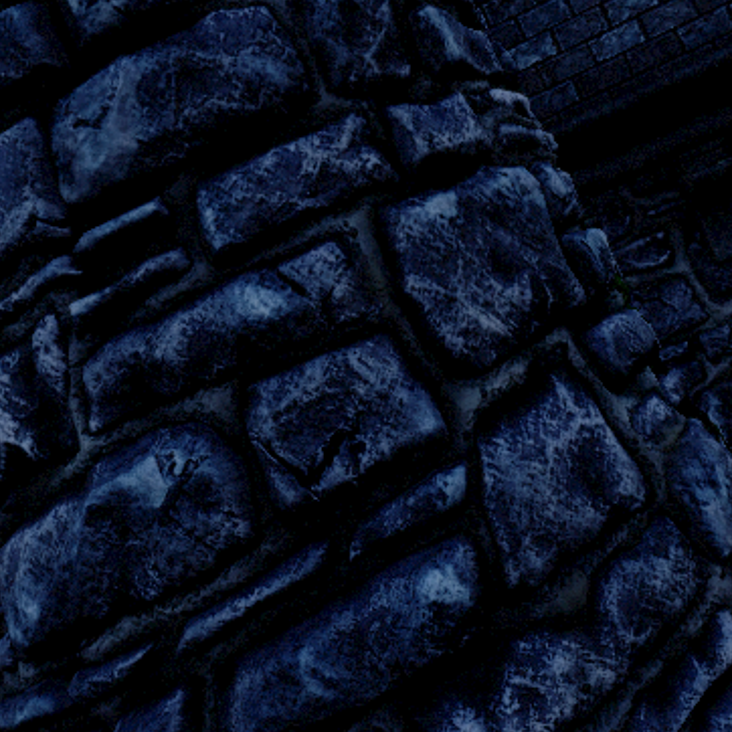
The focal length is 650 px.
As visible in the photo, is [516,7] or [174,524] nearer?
[174,524]

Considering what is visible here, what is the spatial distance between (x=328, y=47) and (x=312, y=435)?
1.32 meters

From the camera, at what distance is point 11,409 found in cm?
239

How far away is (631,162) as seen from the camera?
419 cm

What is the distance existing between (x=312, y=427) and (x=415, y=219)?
2.44 ft

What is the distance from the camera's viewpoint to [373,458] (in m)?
1.99

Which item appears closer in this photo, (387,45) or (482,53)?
(387,45)

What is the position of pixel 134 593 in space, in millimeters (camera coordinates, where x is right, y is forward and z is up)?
(-655, 2121, -651)

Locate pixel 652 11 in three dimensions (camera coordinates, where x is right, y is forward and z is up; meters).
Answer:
(1.96, 3.95, 2.43)

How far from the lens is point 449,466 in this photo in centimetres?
201

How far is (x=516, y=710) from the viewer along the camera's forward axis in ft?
6.22

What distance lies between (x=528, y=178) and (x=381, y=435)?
3.65 feet

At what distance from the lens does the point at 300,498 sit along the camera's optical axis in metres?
2.01

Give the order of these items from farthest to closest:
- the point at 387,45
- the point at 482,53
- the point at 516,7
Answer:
the point at 516,7 → the point at 482,53 → the point at 387,45

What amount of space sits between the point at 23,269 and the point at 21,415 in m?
0.49

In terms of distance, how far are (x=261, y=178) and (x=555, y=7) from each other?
3202 mm

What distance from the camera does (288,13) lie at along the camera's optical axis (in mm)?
2218

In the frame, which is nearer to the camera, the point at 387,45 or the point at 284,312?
the point at 284,312

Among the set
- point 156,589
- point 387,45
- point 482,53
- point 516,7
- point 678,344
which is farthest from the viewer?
point 678,344

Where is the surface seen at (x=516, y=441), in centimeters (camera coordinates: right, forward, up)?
(49, 205, -23)

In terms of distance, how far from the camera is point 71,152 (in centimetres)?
220

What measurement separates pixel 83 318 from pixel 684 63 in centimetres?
398

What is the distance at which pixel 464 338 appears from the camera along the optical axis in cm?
207
